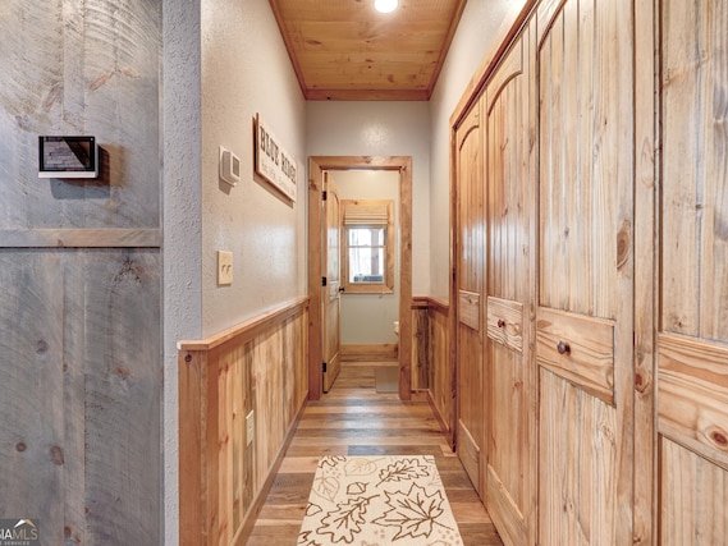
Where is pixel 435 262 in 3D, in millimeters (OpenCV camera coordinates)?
(574, -82, 2856)

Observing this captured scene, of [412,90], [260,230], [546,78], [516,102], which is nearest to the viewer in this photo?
[546,78]

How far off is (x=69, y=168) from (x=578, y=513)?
1.86 m

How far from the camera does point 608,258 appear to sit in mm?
839

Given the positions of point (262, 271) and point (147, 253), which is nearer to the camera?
point (147, 253)

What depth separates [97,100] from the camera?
1.21 metres

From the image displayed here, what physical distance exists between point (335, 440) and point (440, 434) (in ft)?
2.39

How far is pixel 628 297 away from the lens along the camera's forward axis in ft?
2.52

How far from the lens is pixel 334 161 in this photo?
3090mm

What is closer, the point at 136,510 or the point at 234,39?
the point at 136,510

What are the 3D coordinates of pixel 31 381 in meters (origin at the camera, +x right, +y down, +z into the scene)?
(-1.12, 0.37, 1.22)

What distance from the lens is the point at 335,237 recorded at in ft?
12.6

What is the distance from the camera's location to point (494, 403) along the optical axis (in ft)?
5.17

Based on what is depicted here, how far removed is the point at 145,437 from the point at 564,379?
4.43 feet

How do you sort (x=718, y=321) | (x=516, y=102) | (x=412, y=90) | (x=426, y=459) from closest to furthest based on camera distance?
(x=718, y=321) → (x=516, y=102) → (x=426, y=459) → (x=412, y=90)

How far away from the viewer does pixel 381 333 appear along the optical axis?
16.0 ft

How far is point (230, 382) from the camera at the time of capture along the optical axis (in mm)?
1363

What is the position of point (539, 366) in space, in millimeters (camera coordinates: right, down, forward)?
(580, 309, 1178)

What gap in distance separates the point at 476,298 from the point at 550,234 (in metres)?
0.76

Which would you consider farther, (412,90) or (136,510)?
(412,90)

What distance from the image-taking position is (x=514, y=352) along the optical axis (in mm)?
1365

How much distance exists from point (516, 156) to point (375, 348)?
12.4 ft

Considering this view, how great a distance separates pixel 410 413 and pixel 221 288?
6.73 ft
